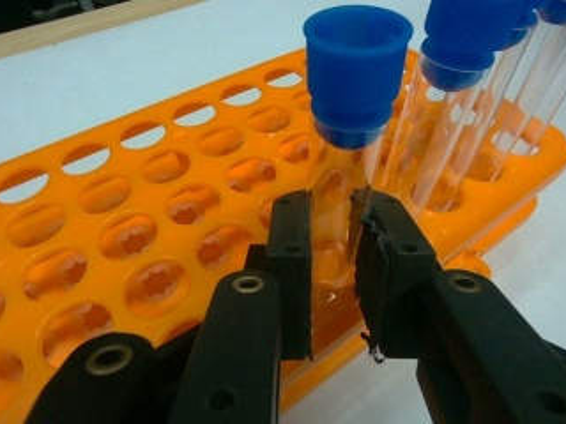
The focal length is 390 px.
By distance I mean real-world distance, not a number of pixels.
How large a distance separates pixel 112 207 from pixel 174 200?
0.023 m

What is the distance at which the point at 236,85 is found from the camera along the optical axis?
173 mm

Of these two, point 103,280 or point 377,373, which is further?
point 377,373

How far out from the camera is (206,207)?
0.431 feet

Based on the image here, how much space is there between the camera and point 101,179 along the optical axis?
0.456 ft

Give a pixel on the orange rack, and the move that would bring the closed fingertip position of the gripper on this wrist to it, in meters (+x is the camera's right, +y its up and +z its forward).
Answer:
(99,257), offset (-0.069, -0.006, 0.004)

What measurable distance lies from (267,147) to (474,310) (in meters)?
0.100

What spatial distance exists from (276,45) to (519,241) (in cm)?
21.7

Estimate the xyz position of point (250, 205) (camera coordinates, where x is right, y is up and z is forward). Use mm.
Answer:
(-11, 2, 127)

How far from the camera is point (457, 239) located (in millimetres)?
118

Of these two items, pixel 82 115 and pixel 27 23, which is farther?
pixel 27 23

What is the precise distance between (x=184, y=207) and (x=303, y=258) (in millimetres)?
70

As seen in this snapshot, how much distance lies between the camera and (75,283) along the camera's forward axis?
4.57 inches

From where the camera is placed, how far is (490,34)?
2.37 inches

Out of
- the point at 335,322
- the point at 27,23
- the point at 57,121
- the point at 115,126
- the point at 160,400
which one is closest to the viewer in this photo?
the point at 160,400

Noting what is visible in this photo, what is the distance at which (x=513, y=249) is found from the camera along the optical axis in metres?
0.167

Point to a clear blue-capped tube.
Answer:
[352, 113]

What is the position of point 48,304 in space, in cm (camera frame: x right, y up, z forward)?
(-6.5, -2.6, 10.8)

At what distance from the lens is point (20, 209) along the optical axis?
0.131m
